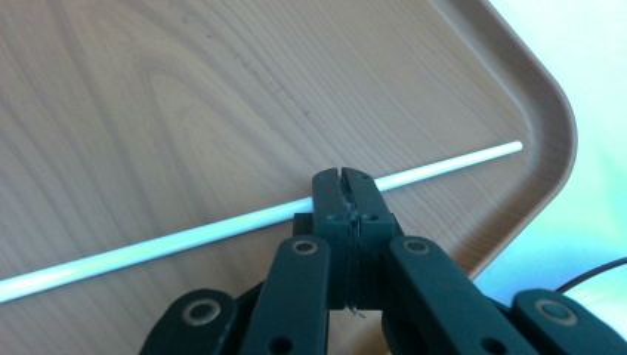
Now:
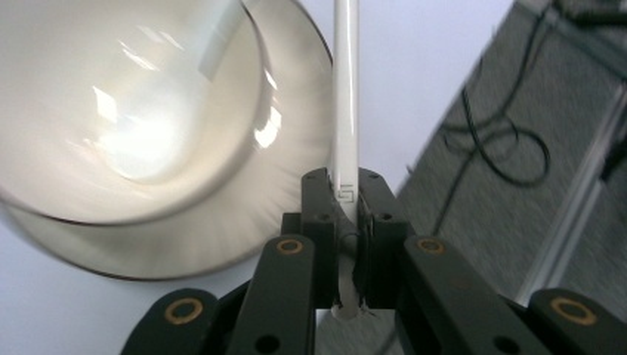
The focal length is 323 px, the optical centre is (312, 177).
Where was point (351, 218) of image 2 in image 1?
moved
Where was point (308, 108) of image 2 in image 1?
out of view
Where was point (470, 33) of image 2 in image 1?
out of view
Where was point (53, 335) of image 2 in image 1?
out of view
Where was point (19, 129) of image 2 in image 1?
out of view
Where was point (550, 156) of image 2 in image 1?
out of view
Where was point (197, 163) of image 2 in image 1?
out of view
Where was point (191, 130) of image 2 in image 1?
out of view
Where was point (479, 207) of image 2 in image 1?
hidden
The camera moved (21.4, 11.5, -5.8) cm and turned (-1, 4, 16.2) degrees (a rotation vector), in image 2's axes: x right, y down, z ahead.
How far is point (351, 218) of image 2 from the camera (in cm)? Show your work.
Match in image 1: it moved, so can't triangulate
Depth: about 9.1 cm
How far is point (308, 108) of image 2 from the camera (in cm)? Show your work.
Match in image 1: out of view, so can't triangulate
Depth: about 19.1 cm
